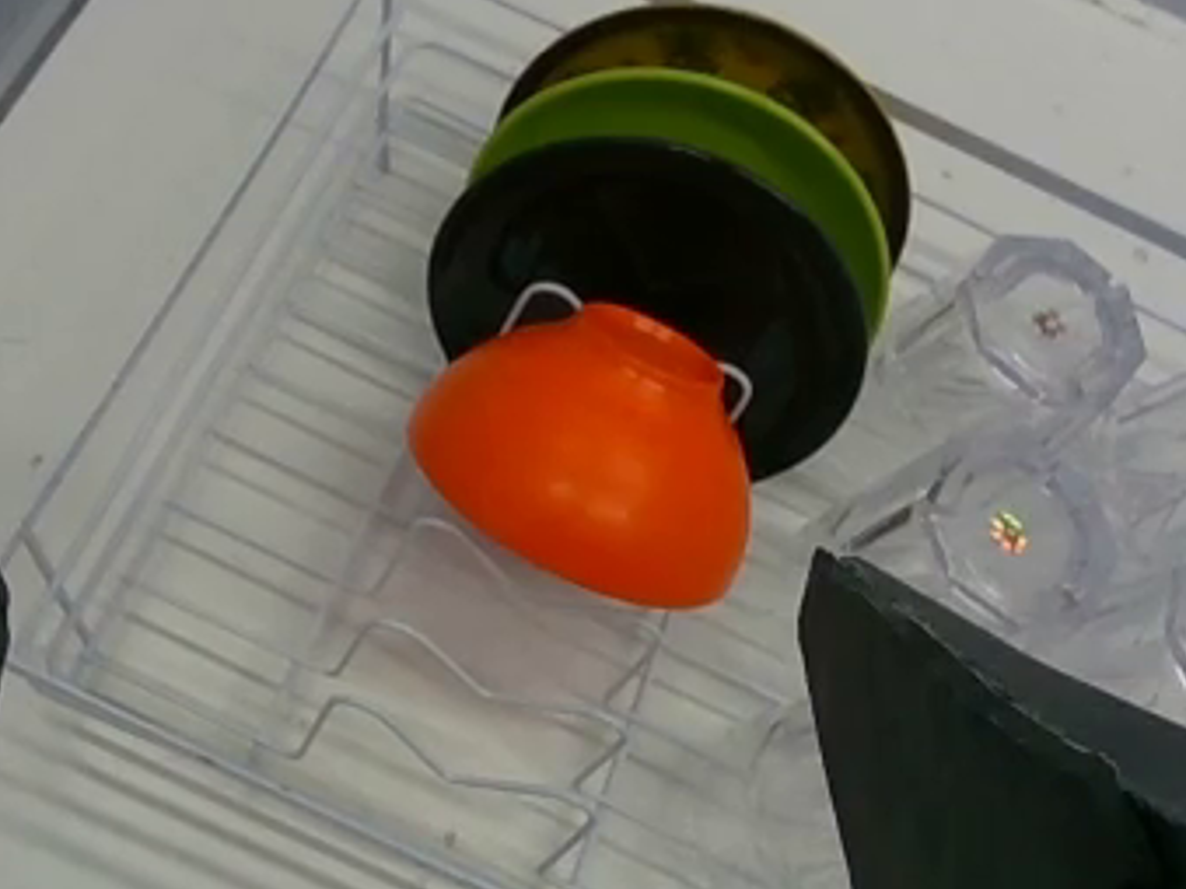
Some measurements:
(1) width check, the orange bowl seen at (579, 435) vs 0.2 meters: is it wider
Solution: No
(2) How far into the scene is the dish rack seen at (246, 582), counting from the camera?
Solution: About 0.47 meters
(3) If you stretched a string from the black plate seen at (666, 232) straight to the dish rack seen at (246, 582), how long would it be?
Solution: About 0.19 meters
